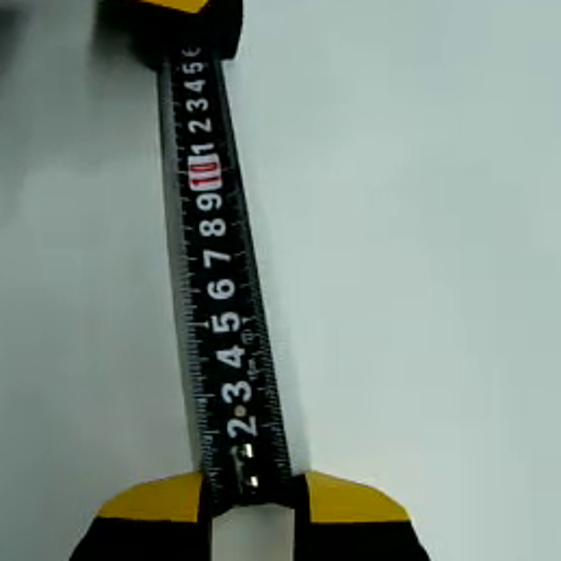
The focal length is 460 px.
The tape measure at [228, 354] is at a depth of 0.12 m.
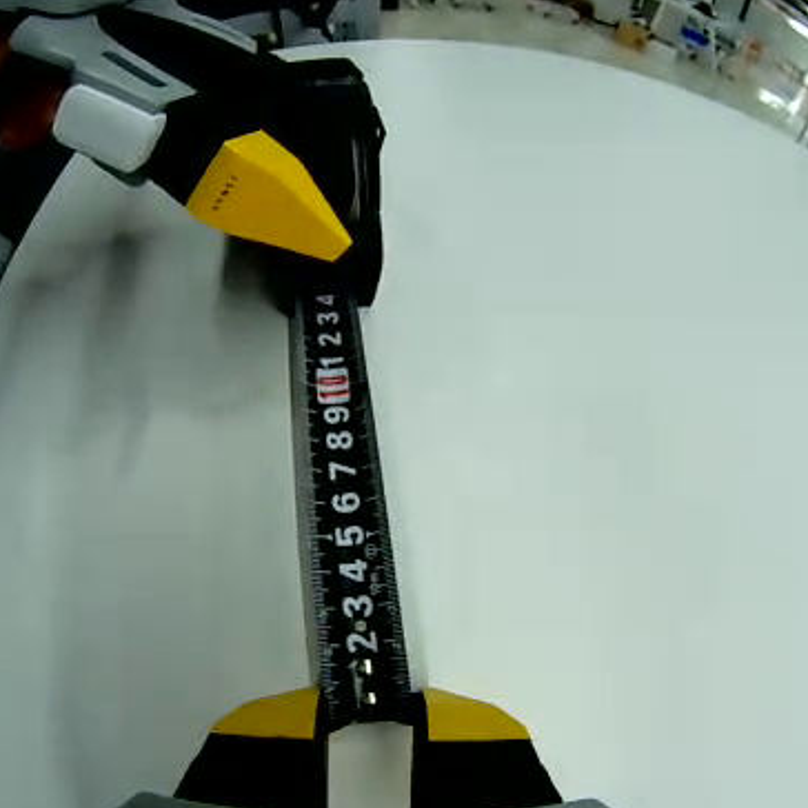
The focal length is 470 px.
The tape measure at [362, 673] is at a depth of 0.11 m.
